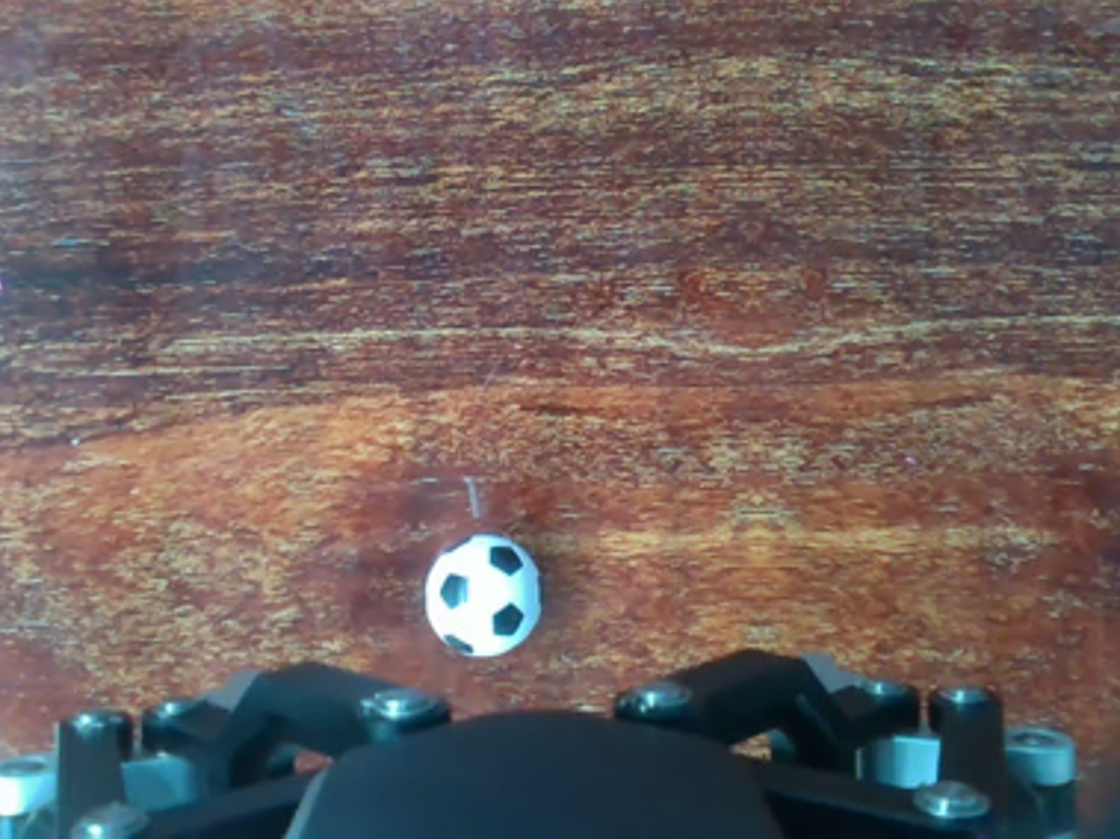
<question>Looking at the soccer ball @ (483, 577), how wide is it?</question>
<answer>About 3.3 centimeters</answer>
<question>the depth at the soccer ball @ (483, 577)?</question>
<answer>About 39.2 centimeters</answer>
